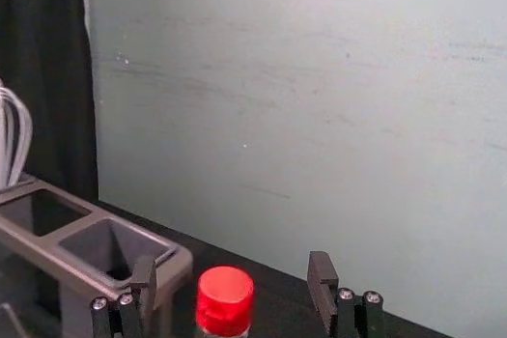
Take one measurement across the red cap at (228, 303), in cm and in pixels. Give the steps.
True size ≈ 3.0 cm
Opposite edges: (195, 301), (253, 306)
Size in the image = √((253 − 195)² + (306 − 301)²) = 58 px
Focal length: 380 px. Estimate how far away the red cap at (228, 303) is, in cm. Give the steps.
Depth = focal length × true size ÷ size in the image = 380 × 3.0 ÷ 58 = 19.7 cm
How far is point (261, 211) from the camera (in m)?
0.82
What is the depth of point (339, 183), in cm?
71.7
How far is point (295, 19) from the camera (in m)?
0.69
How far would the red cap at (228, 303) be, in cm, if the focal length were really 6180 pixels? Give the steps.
Depth = focal length × true size ÷ size in the image = 6180 × 3.0 ÷ 58 = 319.7 cm
